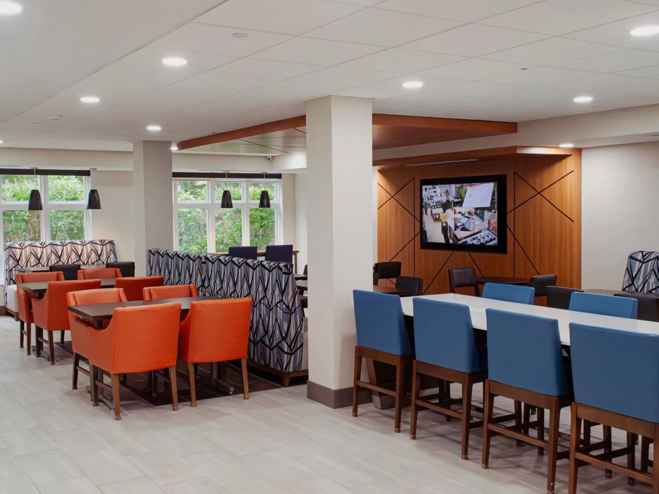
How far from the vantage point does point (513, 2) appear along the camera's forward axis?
3.09m

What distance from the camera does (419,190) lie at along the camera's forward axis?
10312mm

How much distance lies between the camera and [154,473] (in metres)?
4.22

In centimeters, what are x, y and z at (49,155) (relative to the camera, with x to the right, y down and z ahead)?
(-472, -154, 1116)

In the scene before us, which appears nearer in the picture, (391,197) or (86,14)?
(86,14)

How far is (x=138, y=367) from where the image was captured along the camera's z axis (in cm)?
539

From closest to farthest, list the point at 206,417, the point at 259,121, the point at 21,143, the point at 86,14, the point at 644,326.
the point at 86,14 < the point at 644,326 < the point at 206,417 < the point at 259,121 < the point at 21,143

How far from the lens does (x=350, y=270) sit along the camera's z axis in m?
5.73

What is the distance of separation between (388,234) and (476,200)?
196 centimetres

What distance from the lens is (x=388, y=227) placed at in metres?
11.0

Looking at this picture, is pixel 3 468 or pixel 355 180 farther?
pixel 355 180

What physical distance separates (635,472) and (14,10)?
3.83 m

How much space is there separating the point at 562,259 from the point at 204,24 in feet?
20.9

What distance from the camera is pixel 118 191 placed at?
1254cm

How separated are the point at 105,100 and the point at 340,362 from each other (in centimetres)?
305

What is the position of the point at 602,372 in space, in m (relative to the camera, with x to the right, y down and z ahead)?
(1.43, 0.66, 3.47)

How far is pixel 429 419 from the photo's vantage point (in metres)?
5.35

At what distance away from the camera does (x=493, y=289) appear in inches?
223

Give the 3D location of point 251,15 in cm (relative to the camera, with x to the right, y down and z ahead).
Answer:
(-38, -113, 324)

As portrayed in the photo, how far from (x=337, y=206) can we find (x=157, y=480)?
263cm

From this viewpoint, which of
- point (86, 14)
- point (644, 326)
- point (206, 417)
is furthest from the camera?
point (206, 417)

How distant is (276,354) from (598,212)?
446 centimetres

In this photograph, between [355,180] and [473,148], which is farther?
[473,148]
